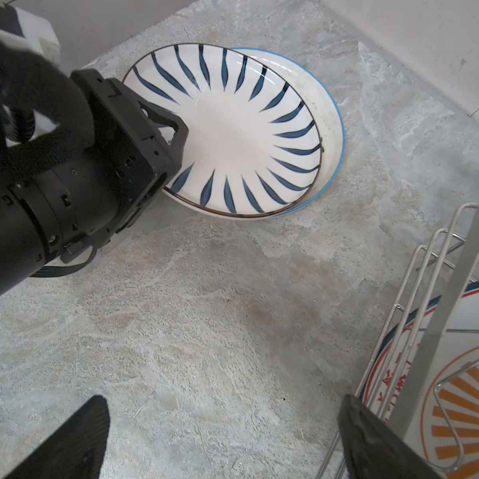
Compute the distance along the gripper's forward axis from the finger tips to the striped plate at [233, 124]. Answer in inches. 10.2 in
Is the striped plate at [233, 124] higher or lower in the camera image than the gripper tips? higher
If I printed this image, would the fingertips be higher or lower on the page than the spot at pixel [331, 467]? higher
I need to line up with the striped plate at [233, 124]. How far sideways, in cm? 2.2 cm to the right
